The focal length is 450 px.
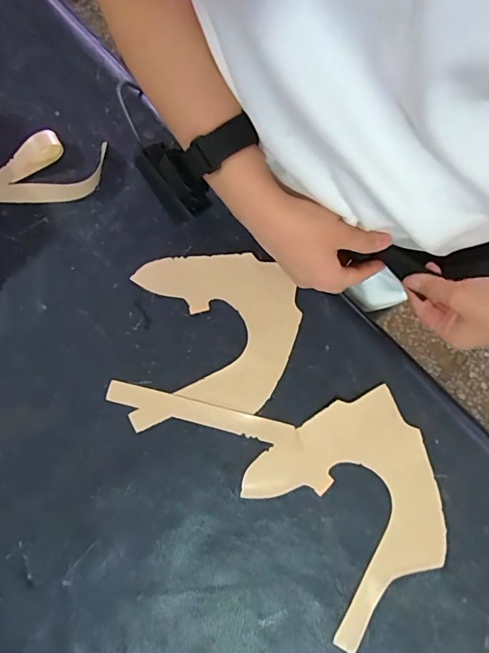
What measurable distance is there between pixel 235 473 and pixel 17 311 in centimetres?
26.2

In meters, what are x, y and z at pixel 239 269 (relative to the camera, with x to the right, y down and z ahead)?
(-0.005, -0.058, 0.439)

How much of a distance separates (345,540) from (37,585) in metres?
0.269

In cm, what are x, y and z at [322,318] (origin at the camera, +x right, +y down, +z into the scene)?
(7.5, -0.9, 43.7)

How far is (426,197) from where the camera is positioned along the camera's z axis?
0.322m

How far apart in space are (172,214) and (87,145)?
0.170 meters

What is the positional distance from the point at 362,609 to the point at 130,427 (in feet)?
0.821

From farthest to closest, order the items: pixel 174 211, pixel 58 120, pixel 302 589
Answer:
pixel 58 120
pixel 302 589
pixel 174 211

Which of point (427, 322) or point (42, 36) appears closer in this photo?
point (427, 322)

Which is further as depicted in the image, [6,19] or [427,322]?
[6,19]

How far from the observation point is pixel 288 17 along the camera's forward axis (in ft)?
0.677

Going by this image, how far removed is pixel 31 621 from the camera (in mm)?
390

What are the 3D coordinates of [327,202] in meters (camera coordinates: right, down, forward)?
(0.063, -0.096, 0.337)

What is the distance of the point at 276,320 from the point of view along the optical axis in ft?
1.425

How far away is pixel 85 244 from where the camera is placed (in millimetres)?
444

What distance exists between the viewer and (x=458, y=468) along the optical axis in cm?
41.6

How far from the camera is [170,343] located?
42.9 centimetres

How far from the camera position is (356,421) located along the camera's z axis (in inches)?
16.52

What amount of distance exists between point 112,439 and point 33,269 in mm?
187

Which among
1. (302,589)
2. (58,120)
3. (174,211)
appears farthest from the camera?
(58,120)

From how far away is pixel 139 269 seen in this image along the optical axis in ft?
1.442

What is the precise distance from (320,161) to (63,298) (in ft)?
0.934

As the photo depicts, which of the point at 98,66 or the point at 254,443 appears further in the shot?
the point at 98,66
